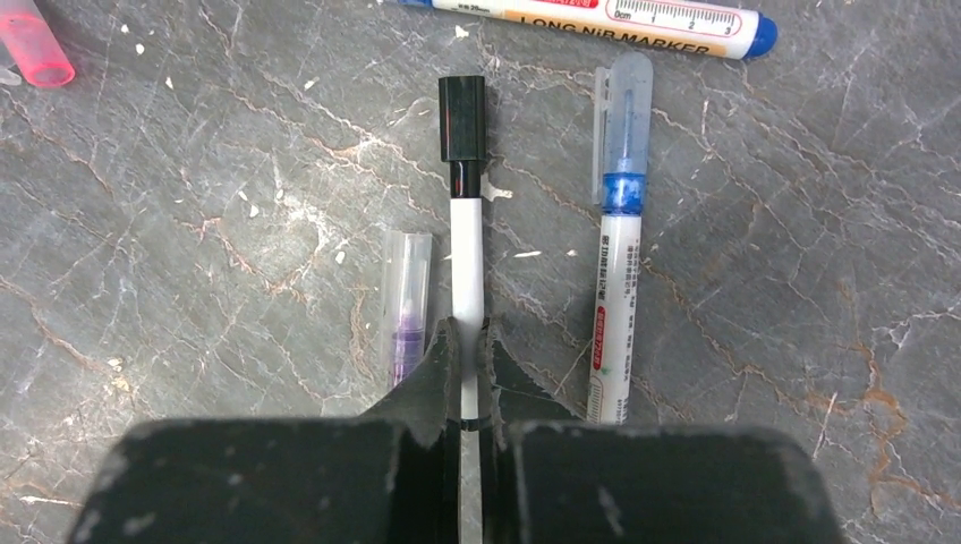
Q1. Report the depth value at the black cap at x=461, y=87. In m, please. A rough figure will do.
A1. 0.13

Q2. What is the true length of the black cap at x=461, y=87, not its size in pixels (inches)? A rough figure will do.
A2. 1

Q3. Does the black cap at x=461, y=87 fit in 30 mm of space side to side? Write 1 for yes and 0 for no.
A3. 1

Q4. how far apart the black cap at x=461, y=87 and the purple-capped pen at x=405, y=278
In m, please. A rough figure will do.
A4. 0.06

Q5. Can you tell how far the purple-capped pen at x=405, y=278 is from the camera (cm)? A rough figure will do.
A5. 15

